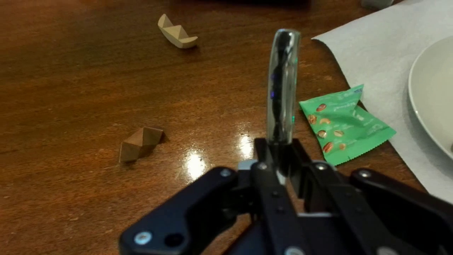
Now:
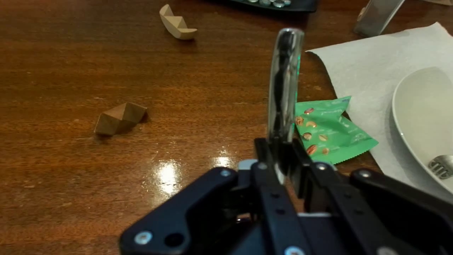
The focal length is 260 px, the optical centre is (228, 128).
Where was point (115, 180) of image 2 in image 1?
[146, 203]
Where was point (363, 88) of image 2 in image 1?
[376, 70]
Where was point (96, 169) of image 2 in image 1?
[127, 195]
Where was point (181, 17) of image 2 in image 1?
[180, 26]
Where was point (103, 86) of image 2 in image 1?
[119, 111]
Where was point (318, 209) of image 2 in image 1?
on the gripper
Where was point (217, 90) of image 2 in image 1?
[227, 97]
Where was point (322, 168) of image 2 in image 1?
on the gripper
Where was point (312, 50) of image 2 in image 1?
[317, 37]
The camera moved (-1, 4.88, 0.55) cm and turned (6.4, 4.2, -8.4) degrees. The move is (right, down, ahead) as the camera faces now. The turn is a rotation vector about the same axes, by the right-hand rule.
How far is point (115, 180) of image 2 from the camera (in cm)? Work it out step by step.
Match in image 1: (146, 203)
Lens distortion: small
Without the rotation = (146, 203) rotated by (-6.4, -4.2, 8.4) degrees = (108, 223)
Disparity in y = 223 - 180 = 43 px
Pixels from centre = 223 - 128 = 95 px
Depth = (focal length * move down - pixels from centre * move ahead) / disparity = (260 * 4.88 - 95 * 0.55) / 43 = (1268.8 - 52.25) / 43 = 1216.55 / 43 = 28.3 cm
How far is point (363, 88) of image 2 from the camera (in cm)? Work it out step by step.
Match in image 1: (376, 70)
Lens distortion: small
Without the rotation = (376, 70) rotated by (-6.4, -4.2, 8.4) degrees = (354, 121)
Disparity in y = 121 - 88 = 33 px
Pixels from centre = 121 - 128 = -7 px
Depth = (focal length * move down - pixels from centre * move ahead) / disparity = (260 * 4.88 - (-7) * 0.55) / 33 = (1268.8 - (-3.85)) / 33 = 1272.65 / 33 = 38.6 cm
